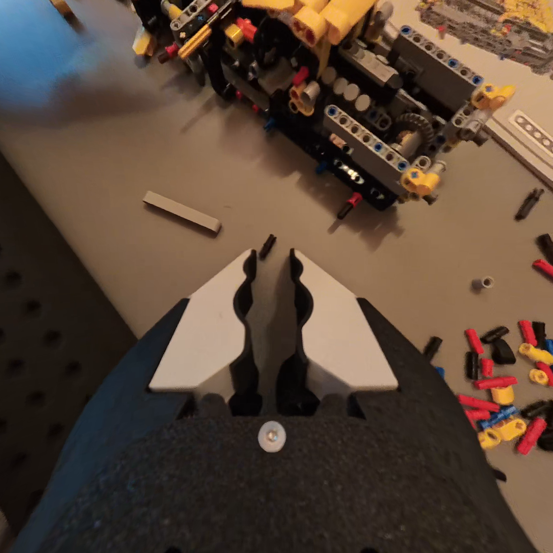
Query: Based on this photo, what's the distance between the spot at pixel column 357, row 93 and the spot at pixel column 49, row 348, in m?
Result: about 0.222 m
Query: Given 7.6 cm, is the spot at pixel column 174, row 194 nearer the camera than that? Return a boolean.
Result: false
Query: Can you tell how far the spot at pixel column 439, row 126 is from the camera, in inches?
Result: about 5.9 in
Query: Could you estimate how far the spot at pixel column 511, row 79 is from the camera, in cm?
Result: about 17.1 cm
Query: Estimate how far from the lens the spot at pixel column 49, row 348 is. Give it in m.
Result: about 0.130 m
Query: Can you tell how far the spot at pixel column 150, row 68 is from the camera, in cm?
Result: about 17.6 cm
